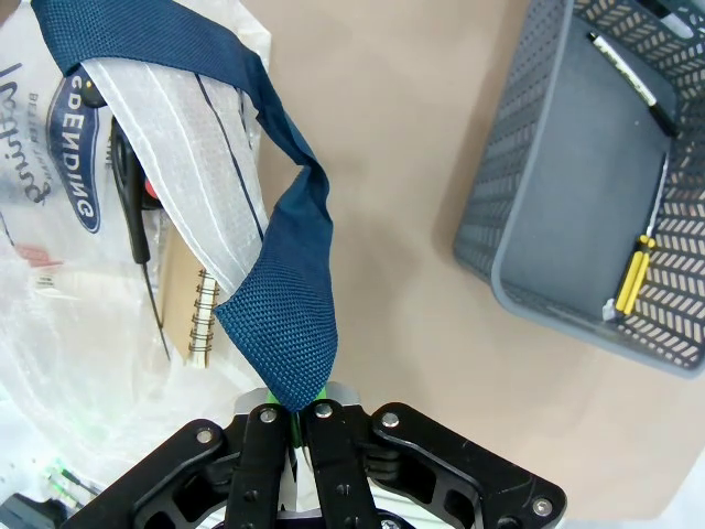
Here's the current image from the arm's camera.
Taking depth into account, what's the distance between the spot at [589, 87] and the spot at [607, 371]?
27.8 cm.

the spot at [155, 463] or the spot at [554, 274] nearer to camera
The spot at [155, 463].

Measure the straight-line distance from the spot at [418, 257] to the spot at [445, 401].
13.8 cm.

